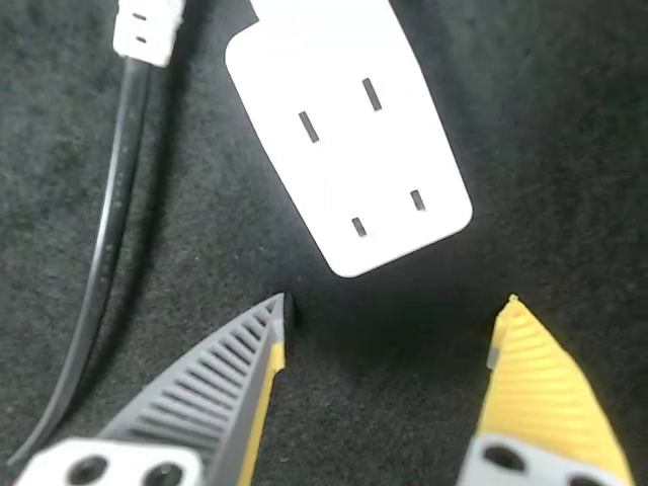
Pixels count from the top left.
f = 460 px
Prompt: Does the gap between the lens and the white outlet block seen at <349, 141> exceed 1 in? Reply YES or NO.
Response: YES

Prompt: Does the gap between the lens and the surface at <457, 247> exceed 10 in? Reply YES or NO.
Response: NO

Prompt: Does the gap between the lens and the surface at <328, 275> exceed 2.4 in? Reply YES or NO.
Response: YES

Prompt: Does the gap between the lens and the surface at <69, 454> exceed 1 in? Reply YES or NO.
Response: YES

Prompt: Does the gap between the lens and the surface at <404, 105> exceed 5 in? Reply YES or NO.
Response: NO

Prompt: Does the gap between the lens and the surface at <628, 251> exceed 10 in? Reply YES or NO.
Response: NO

